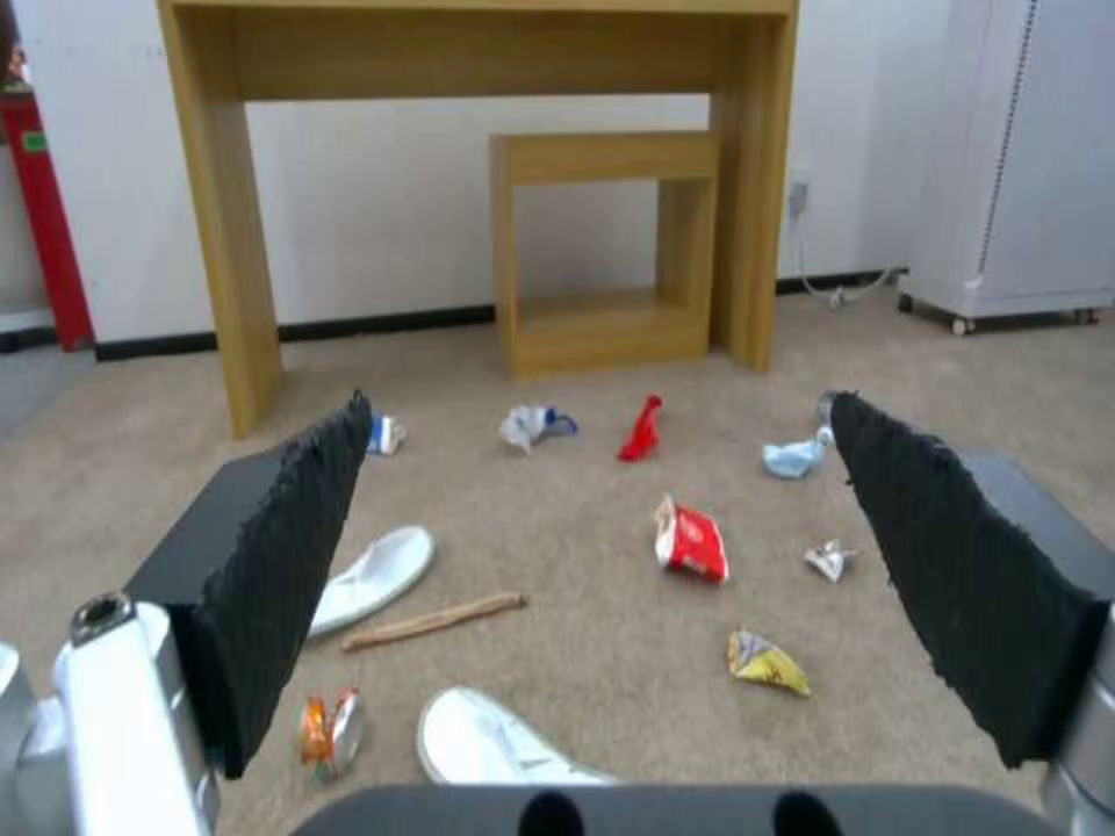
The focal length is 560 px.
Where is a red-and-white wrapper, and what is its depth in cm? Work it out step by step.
Position in the image: (687, 543)
Endpoints: (657, 528), (724, 548)
Apparent size = √((724 − 657)² + (548 − 528)²) = 70 px
Real size ≈ 10.7 cm
Depth = focal length × real size ÷ apparent size = 560 × 10.7 ÷ 70 = 85.6 cm
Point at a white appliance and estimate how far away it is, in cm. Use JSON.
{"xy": [1016, 210], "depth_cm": 162.8}
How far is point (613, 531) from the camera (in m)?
0.959
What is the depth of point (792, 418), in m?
1.303
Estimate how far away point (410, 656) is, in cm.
74.1
